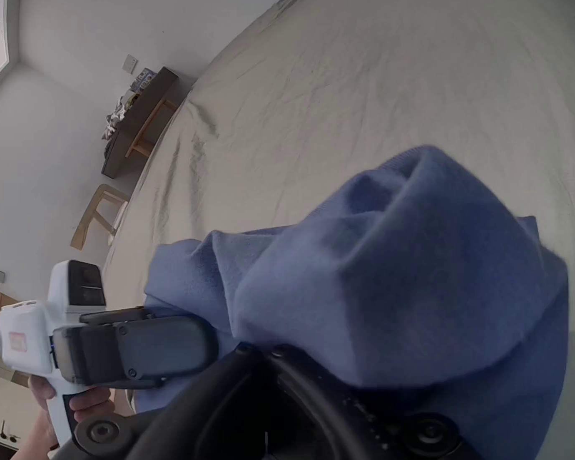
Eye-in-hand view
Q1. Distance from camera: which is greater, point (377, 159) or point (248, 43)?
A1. It would be point (248, 43).

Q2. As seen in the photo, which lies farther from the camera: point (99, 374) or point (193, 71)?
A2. Point (193, 71) sits farther back.

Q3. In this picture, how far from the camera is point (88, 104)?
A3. Estimated at 59.4 inches.

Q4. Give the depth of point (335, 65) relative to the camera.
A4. Roughly 8.2 inches from the viewpoint.

